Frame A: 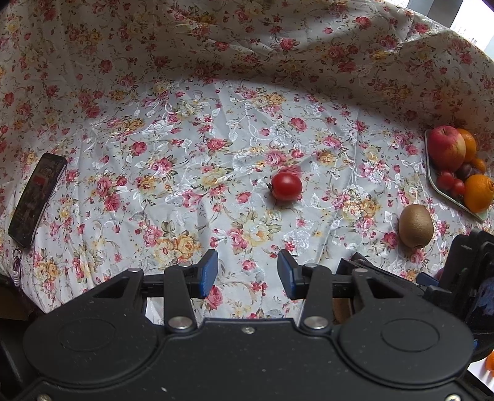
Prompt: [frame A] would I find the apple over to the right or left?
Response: Right.

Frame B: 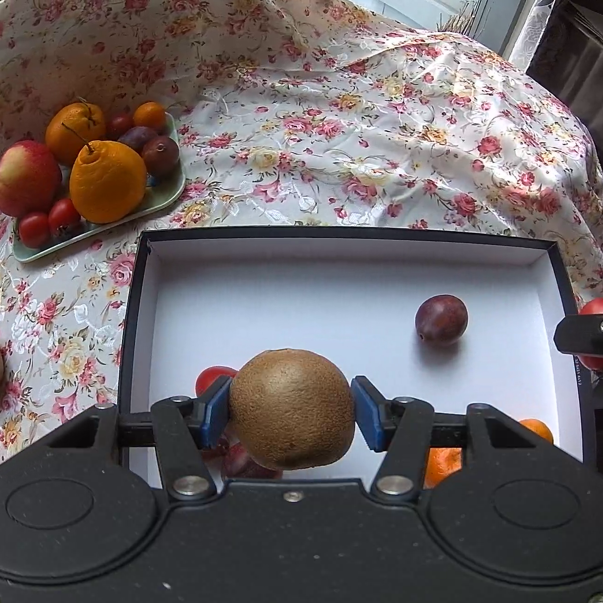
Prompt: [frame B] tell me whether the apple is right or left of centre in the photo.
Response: Left.

